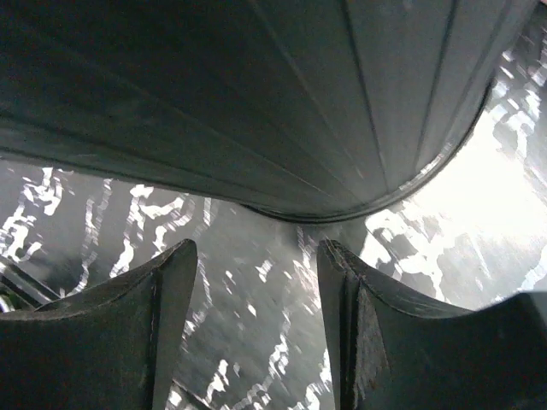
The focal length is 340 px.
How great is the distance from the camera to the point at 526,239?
213 millimetres

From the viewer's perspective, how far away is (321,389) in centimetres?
25.6

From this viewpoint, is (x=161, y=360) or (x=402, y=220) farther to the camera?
(x=402, y=220)

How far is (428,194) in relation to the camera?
0.231 meters

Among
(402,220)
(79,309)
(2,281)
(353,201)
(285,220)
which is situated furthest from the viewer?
(2,281)

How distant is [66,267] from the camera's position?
334mm

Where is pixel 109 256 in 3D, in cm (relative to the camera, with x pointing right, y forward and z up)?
(-15.6, 31.6, -4.6)

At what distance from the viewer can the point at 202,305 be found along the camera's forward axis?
286mm

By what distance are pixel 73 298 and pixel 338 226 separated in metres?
0.195

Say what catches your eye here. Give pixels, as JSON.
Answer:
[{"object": "ribbed wall", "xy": [256, 94]}]

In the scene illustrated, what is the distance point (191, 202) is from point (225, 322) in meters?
0.105

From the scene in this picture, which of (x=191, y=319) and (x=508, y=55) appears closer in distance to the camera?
(x=508, y=55)

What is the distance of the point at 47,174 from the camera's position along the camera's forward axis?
33.9 centimetres

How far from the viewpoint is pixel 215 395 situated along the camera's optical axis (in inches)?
11.19

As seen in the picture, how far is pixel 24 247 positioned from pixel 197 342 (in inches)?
8.68

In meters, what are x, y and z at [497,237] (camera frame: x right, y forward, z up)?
(0.147, 0.218, -0.019)

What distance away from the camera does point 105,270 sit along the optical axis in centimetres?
31.8

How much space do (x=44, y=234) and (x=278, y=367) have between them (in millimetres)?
271
